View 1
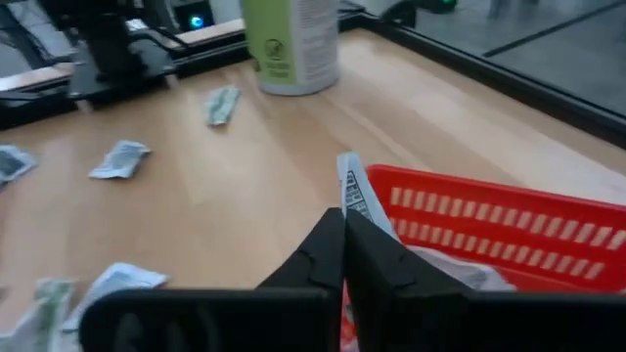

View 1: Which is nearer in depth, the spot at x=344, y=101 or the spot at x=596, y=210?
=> Should be the spot at x=596, y=210.
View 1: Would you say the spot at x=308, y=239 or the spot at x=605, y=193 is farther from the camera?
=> the spot at x=605, y=193
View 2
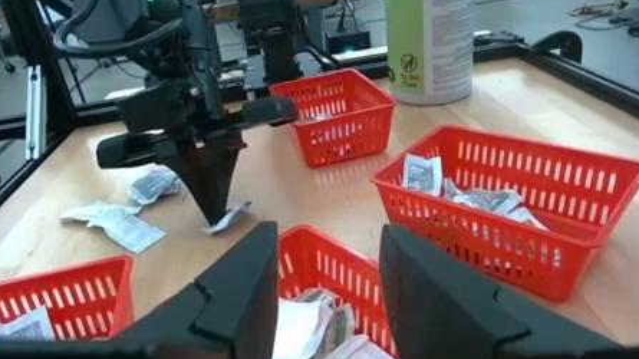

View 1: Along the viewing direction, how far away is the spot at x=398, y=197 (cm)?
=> Looks like 20.5 cm.
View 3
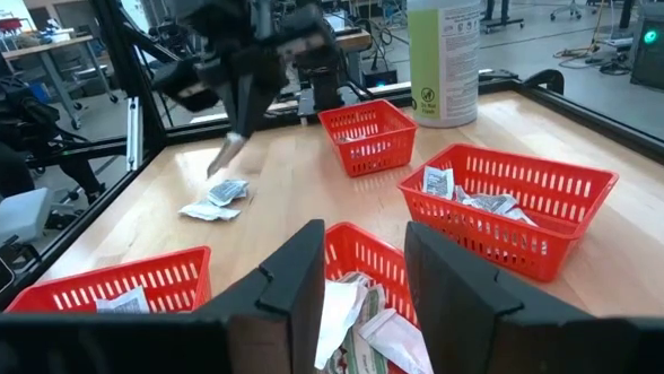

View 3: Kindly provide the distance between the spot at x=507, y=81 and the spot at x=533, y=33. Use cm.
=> About 355.5 cm, straight-line.
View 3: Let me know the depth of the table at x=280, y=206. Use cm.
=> Estimated at 46.5 cm.
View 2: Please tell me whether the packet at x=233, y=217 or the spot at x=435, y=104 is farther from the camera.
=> My answer is the spot at x=435, y=104.
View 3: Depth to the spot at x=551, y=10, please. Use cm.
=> Estimated at 437.3 cm.
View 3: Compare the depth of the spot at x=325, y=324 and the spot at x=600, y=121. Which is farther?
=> The spot at x=600, y=121 lies farther out.
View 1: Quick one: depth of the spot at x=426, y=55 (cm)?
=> 44.7 cm.
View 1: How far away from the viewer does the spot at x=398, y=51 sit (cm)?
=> 47.3 cm from the camera.
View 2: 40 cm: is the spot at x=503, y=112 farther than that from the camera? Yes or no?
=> yes
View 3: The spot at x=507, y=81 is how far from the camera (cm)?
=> Looks like 70.3 cm.
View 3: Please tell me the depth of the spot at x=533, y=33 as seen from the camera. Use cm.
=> Estimated at 357.2 cm.
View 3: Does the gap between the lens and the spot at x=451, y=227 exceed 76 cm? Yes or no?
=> no
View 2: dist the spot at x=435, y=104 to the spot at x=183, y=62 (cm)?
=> Approximately 35.4 cm.
